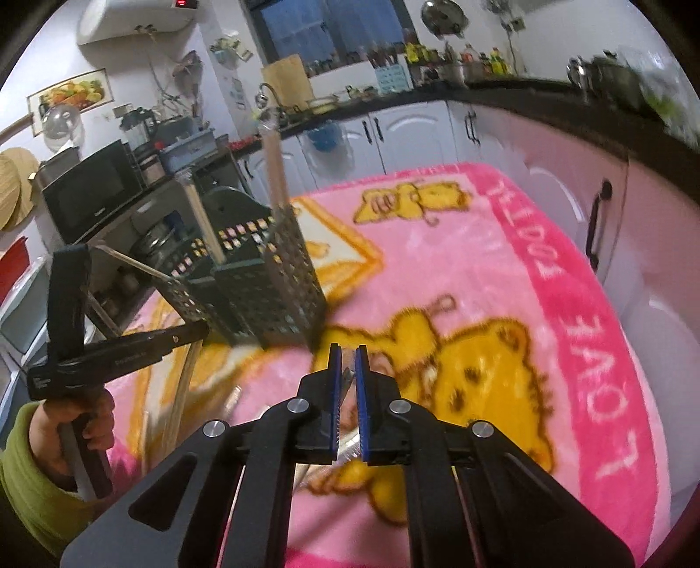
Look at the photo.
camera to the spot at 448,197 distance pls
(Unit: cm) 40.1 centimeters
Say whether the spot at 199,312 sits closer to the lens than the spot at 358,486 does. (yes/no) no
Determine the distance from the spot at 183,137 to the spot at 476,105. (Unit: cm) 150.2 centimeters
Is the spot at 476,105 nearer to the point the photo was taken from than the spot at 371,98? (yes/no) yes
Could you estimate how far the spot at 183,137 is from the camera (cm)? 117.9 centimeters
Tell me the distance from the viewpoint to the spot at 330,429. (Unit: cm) 7.4 centimeters
